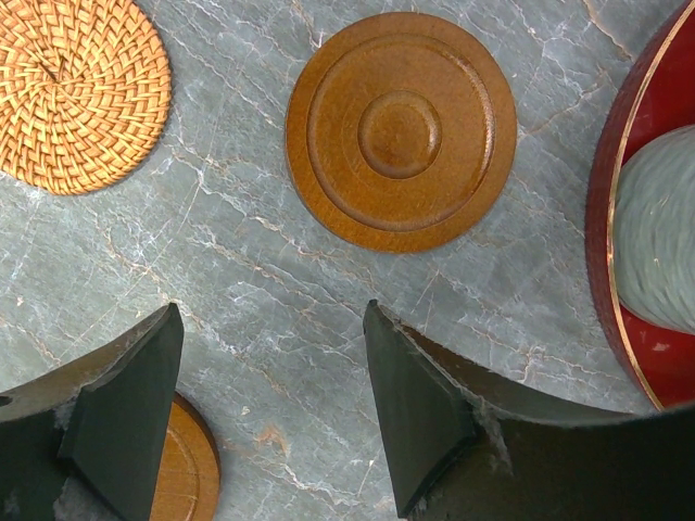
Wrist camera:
Along the direction of approach, how far does the brown coaster near (403, 114) lie ahead of the tips? 11.1 centimetres
How far forward of the tool tip is the red tray near (674, 363), along the tool axis? 3.3 centimetres
In this wrist-cam shot, is the brown coaster near (403, 114) on the left or the right side of the fingers? right
Must the jaws be moved left so they line up with the red tray near (674, 363)? (Y/N) N
